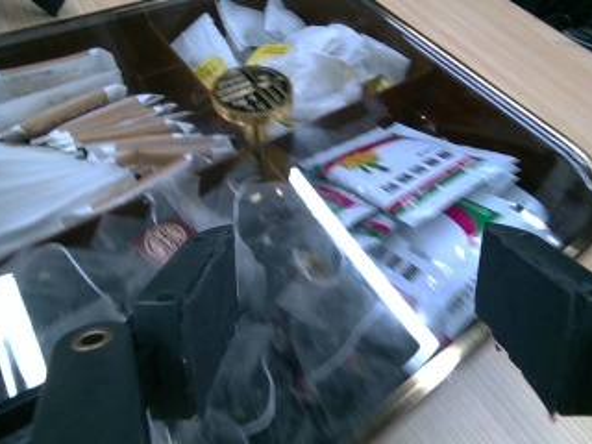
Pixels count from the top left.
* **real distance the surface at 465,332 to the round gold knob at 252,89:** 122 millimetres
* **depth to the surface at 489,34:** 353 millimetres
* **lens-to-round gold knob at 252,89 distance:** 164 millimetres
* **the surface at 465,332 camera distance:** 134 millimetres
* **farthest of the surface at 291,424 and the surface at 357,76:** the surface at 357,76
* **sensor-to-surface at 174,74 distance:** 245 millimetres
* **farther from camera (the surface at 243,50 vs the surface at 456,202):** the surface at 243,50
